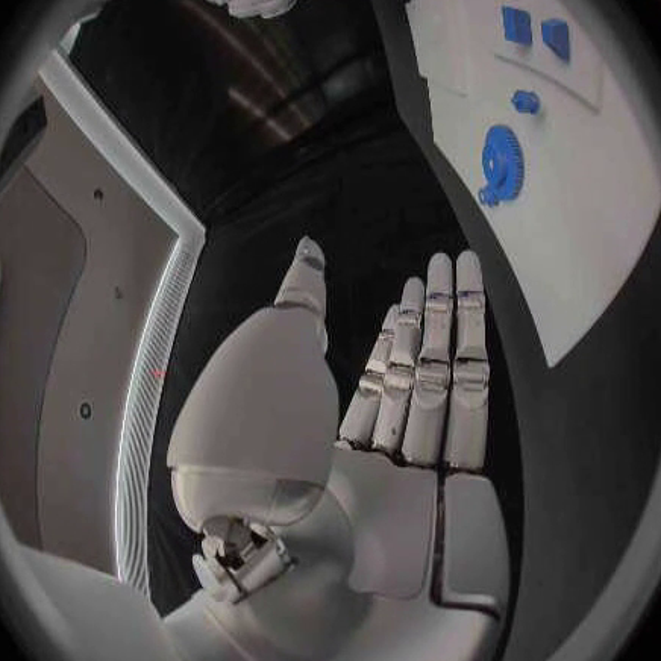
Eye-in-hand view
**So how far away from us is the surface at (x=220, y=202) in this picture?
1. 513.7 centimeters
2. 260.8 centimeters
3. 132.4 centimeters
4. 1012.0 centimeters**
3

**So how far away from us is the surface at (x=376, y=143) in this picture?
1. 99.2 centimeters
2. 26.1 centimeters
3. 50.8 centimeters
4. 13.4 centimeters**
1

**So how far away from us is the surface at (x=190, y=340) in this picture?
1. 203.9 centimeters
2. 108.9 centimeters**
2

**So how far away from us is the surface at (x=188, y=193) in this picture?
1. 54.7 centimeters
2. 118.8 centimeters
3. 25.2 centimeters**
2

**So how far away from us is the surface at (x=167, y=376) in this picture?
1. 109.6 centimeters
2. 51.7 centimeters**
1

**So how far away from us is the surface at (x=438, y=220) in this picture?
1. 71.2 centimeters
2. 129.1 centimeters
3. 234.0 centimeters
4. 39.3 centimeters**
1

